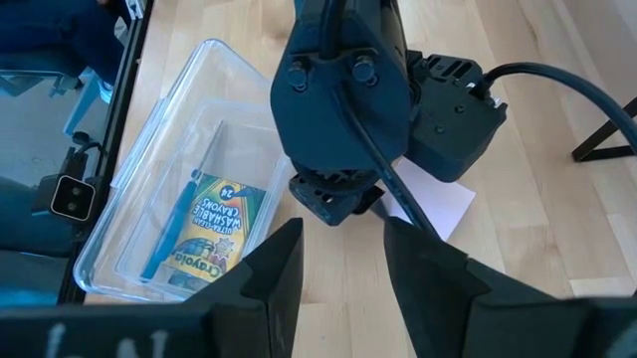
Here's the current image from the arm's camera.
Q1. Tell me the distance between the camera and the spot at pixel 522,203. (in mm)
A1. Approximately 306 millimetres.

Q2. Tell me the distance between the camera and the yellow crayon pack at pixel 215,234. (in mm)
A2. Approximately 312 millimetres.

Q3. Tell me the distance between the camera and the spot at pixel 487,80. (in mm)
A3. Approximately 201 millimetres.

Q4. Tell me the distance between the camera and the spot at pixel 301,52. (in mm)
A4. Approximately 130 millimetres.

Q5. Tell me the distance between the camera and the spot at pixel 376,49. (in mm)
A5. Approximately 124 millimetres.

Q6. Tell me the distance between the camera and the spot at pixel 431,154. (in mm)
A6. Approximately 194 millimetres.

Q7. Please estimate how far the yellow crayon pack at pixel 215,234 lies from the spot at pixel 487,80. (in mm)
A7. Approximately 259 millimetres.

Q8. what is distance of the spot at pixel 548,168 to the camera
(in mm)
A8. Approximately 314 millimetres.

